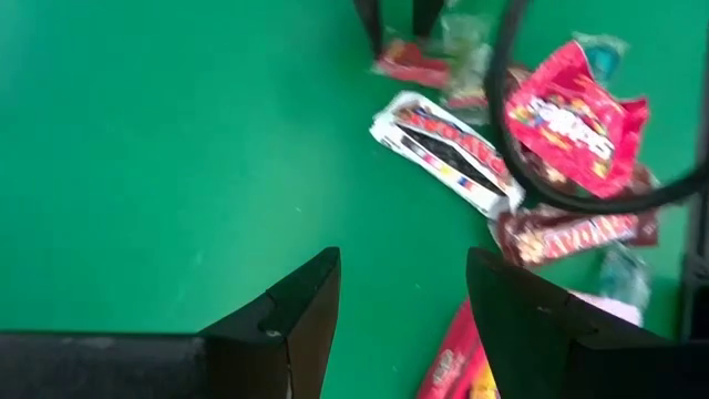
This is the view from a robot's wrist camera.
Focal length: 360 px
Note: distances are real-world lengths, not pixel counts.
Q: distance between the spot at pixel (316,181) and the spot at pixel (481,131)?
11 cm
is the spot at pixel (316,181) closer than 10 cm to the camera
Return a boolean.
False
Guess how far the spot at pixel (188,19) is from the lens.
25 cm
